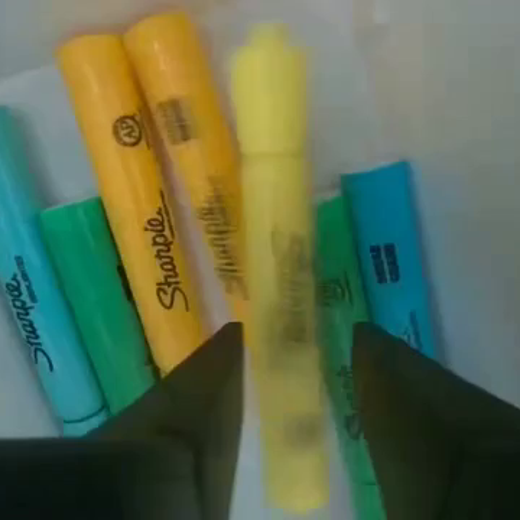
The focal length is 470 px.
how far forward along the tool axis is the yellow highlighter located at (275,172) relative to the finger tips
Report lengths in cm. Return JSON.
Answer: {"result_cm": 1.3}
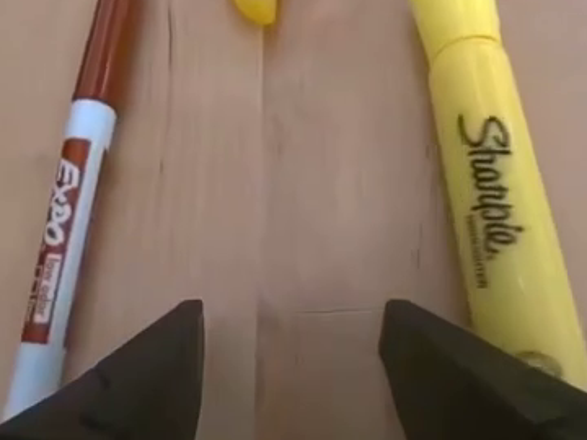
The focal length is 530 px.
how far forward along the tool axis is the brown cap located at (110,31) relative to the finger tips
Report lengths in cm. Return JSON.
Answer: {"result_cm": 4.7}
